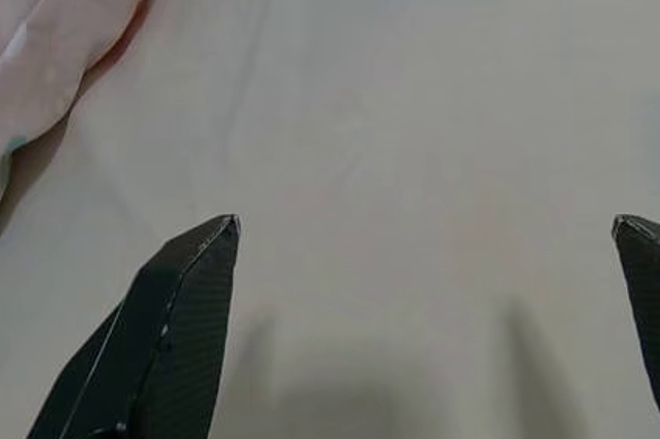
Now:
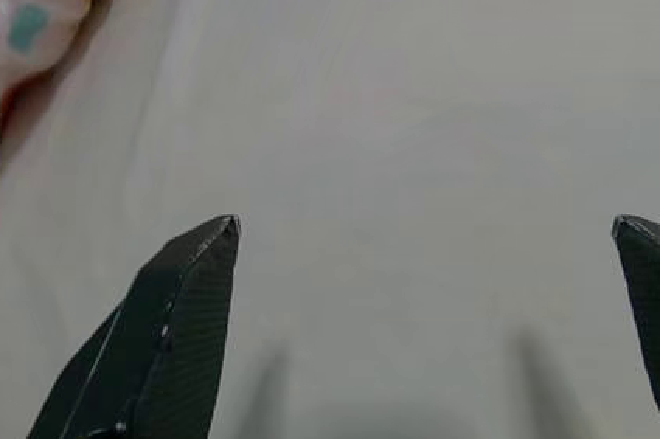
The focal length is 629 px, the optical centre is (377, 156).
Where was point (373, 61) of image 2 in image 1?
[493, 23]
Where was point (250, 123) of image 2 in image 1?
[342, 81]
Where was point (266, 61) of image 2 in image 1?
[363, 11]
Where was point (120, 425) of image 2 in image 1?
on the gripper
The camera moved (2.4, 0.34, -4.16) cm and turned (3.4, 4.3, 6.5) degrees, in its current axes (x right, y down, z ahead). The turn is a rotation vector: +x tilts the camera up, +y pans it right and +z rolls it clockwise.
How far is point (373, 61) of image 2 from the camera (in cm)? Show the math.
Match in image 1: (493, 23)
Lens distortion: small
With the camera's turn undone = (493, 23) rotated by (-3.4, -4.3, -6.5) degrees = (431, 53)
Disparity in x = 431 - 373 = 58 px
Pixels from centre = 431 - 377 = 54 px
Depth = (focal length * move right - pixels from centre * move ahead) / disparity = (629 * 2.4 - 54 * (-4.16)) / 58 = (1509.6 - (-224.64)) / 58 = 1734.24 / 58 = 29.9 cm
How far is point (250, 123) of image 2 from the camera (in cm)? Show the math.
Match in image 1: (342, 81)
Lens distortion: small
With the camera's turn undone = (342, 81) rotated by (-3.4, -4.3, -6.5) degrees = (289, 125)
Disparity in x = 289 - 250 = 39 px
Pixels from centre = 289 - 377 = -88 px
Depth = (focal length * move right - pixels from centre * move ahead) / disparity = (629 * 2.4 - (-88) * (-4.16)) / 39 = (1509.6 - 366.08) / 39 = 1143.52 / 39 = 29.3 cm
